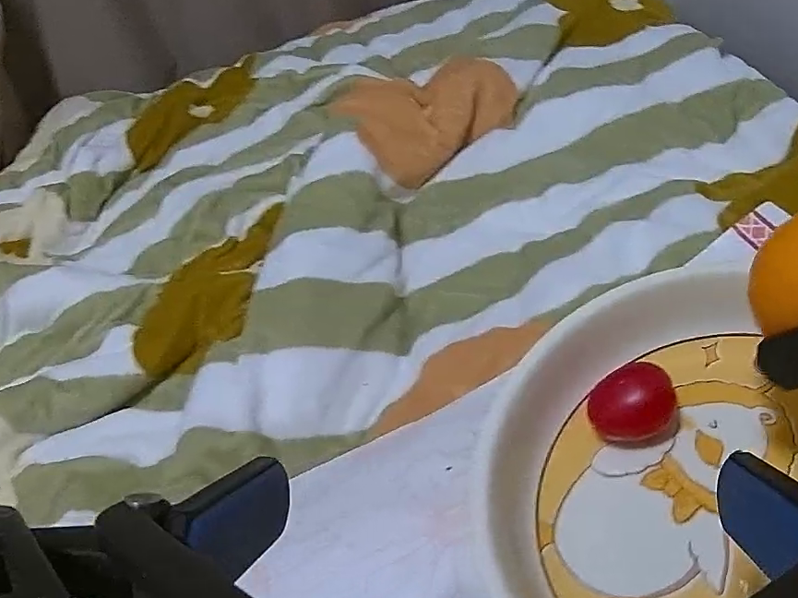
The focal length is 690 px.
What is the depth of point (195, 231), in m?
0.724
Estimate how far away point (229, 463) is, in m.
0.471
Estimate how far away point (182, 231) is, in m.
0.729
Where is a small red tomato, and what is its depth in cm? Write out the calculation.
Pixel: (630, 401)
Opposite edges: (590, 421), (676, 392)
Apparent size = √((676 - 590)² + (421 - 392)²) = 91 px
Physical size ≈ 3.5 cm
Distance from the camera = focal length × physical size / apparent size = 690 × 3.5 / 91 = 26.5 cm
